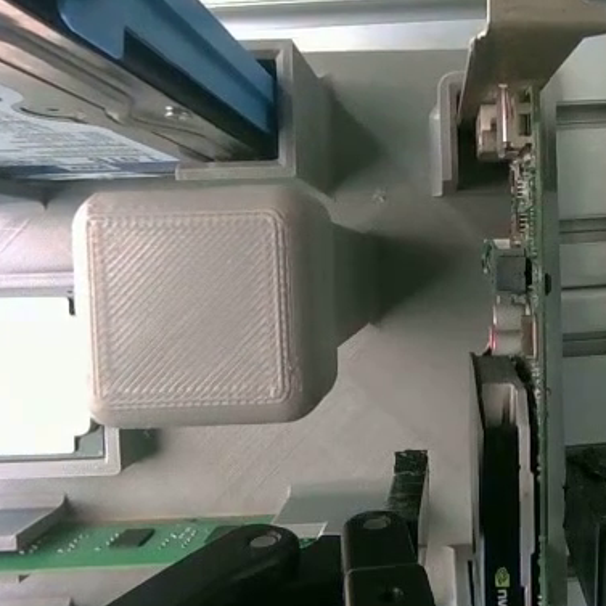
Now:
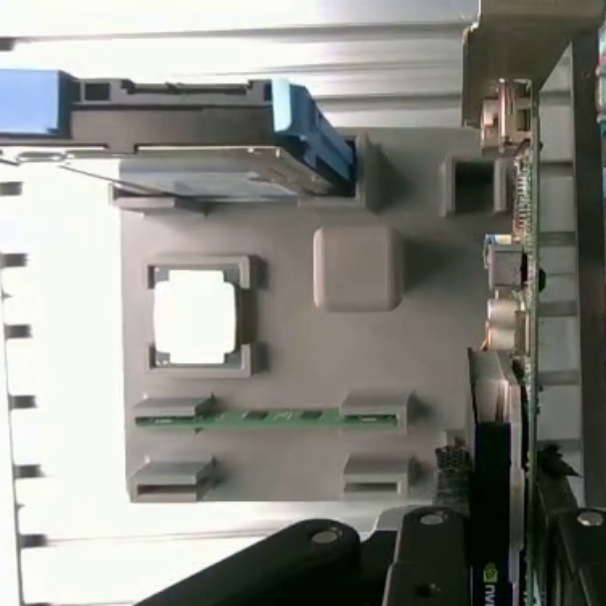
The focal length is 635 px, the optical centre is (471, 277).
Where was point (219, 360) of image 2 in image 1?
[66, 448]
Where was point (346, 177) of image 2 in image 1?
[259, 124]
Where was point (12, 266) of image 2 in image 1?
out of view
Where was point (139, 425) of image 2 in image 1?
out of view
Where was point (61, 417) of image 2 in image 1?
out of view
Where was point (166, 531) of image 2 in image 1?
out of view
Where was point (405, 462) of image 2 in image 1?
hidden
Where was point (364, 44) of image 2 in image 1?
out of view
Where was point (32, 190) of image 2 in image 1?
out of view
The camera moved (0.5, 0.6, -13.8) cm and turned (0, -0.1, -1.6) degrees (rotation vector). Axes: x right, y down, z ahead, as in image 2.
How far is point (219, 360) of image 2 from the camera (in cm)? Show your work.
Same point in image 1: (66, 448)
Lens distortion: small
Without the rotation = (66, 448) rotated by (0, 0.1, 1.6) degrees = (63, 436)
Disparity in x = 63 - 219 = -156 px
Pixels from centre = 63 - 471 = -408 px
Depth = (focal length × move right - pixels from centre × move ahead) / disparity = (635 × 0.5 - (-408) × (-13.8)) / (-156) = (317.5 - 5630.4) / (-156) = -5312.9 / (-156) = 34.1 cm
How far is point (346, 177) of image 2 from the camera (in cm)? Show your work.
Same point in image 1: (259, 124)
Lens distortion: small
Without the rotation = (259, 124) rotated by (0, 0.1, 1.6) degrees = (265, 118)
Disparity in x = 265 - 346 = -81 px
Pixels from centre = 265 - 471 = -206 px
Depth = (focal length × move right - pixels from centre × move ahead) / disparity = (635 × 0.5 - (-206) × (-13.8)) / (-81) = (317.5 - 2842.8) / (-81) = -2525.3 / (-81) = 31.2 cm
